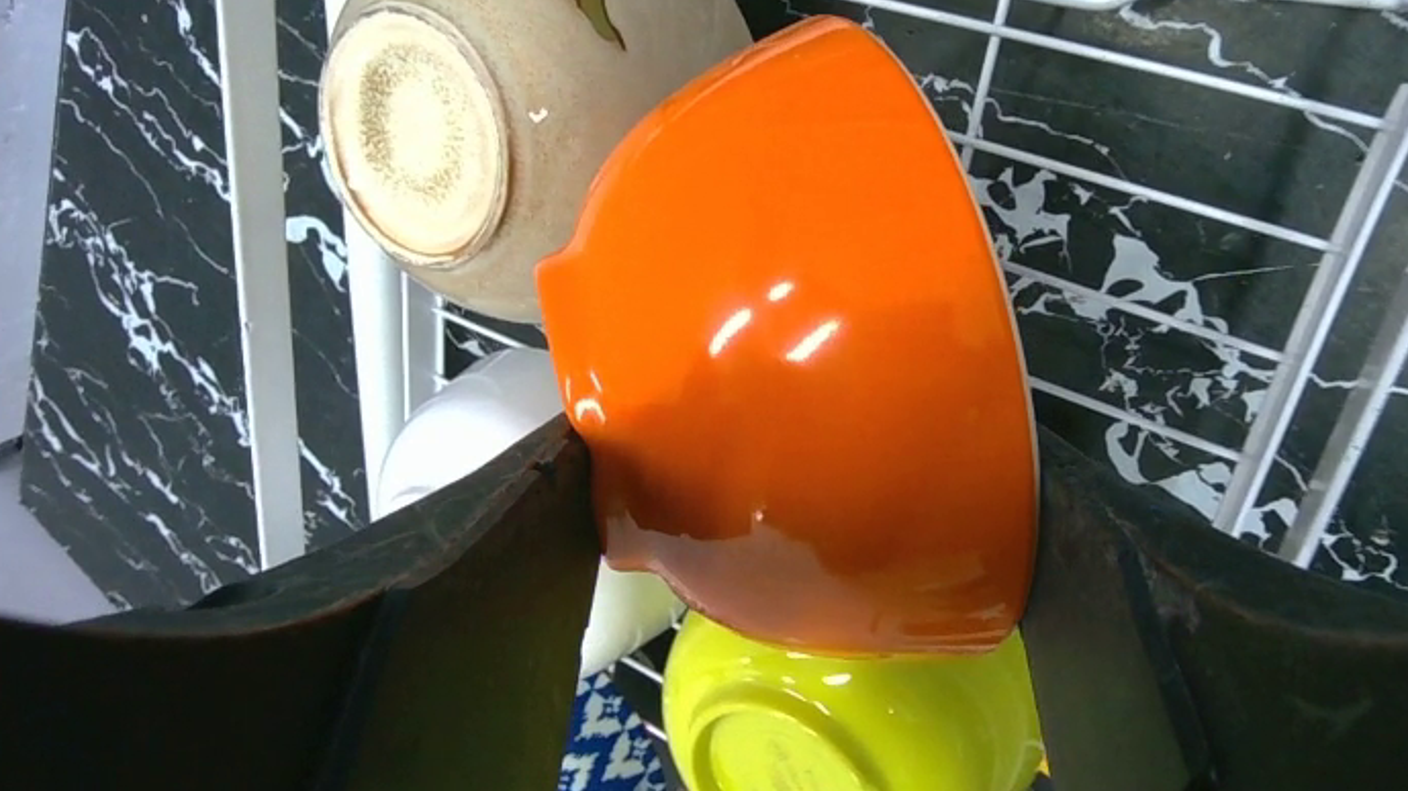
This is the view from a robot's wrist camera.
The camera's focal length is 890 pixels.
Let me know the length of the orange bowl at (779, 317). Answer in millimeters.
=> 88mm
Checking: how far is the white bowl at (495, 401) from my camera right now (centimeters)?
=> 26.5cm
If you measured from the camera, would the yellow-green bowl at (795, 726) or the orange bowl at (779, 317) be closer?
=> the orange bowl
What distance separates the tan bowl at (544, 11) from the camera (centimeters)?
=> 18.8cm
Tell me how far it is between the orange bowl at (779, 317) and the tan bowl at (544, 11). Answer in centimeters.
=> 11.4cm
